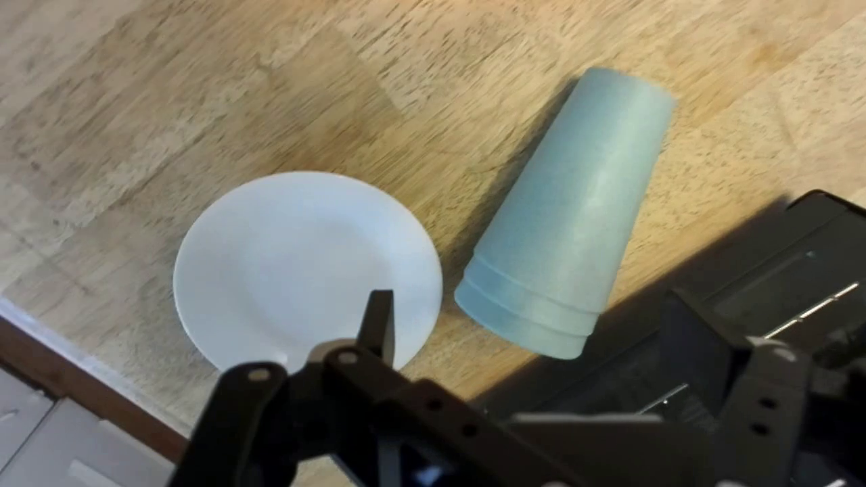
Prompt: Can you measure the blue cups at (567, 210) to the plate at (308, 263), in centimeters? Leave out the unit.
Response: 17.0

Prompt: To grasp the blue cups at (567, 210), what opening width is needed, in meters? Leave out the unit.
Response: 0.071

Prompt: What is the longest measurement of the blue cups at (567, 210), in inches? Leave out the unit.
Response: 6.2

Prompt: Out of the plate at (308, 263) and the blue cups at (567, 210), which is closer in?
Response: blue cups

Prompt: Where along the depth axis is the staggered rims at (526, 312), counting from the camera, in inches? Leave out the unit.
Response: 10.8

